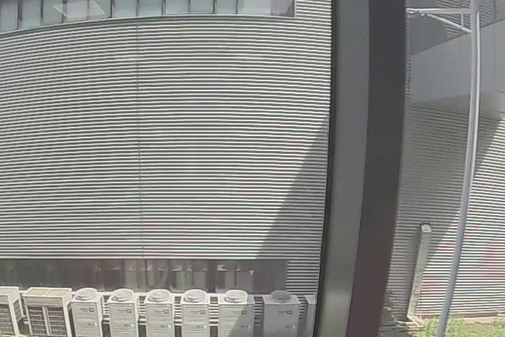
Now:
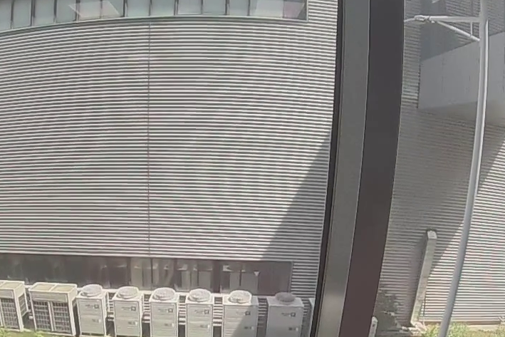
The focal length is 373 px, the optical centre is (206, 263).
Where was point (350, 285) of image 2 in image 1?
[357, 285]
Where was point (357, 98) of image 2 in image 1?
[360, 88]
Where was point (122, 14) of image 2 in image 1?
[109, 15]
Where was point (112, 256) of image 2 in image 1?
[105, 258]
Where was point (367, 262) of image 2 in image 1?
[376, 268]
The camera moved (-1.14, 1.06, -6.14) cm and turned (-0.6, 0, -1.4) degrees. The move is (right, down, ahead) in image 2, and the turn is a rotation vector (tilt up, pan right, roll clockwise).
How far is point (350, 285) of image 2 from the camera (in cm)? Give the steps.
Match in image 1: (357, 285)
Lens distortion: too large to triangulate
Estimated depth ≈ 67.4 cm
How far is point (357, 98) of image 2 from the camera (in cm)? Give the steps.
Match in image 1: (360, 88)
Lens distortion: too large to triangulate
Estimated depth ≈ 59.3 cm
